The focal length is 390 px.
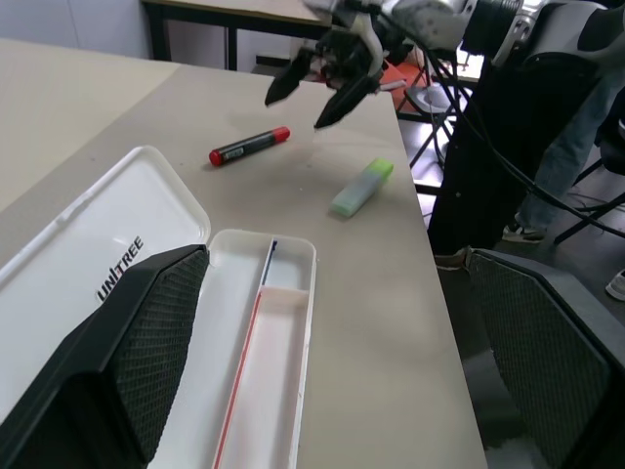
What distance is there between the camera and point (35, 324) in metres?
0.18

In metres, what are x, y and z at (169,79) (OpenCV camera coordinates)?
(-0.240, -0.266, 0.644)

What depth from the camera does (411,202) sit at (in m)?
0.42

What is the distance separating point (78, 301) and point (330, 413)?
153 millimetres

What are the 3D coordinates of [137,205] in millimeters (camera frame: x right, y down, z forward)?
(-116, -21, 254)

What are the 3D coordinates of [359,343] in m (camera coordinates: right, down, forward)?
(0.033, 0.073, 0.266)

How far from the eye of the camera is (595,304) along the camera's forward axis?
0.07 meters

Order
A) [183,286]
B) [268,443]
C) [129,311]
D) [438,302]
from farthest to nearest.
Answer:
[438,302], [268,443], [183,286], [129,311]

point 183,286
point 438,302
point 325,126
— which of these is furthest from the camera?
point 325,126

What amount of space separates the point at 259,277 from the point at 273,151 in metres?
0.22

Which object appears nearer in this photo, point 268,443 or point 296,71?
point 268,443

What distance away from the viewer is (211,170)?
0.42 metres

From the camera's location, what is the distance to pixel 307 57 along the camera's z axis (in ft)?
1.33

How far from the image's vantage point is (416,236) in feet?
1.22

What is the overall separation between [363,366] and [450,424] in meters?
0.06

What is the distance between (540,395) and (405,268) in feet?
0.88

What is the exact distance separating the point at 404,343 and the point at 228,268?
0.479 feet

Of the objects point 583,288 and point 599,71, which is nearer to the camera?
point 583,288

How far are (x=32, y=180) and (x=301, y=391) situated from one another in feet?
1.12

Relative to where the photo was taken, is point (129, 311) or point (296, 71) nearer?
point (129, 311)

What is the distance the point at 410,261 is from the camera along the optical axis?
34.3 centimetres

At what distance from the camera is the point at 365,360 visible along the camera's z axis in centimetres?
25.7

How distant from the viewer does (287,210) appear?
0.38 m
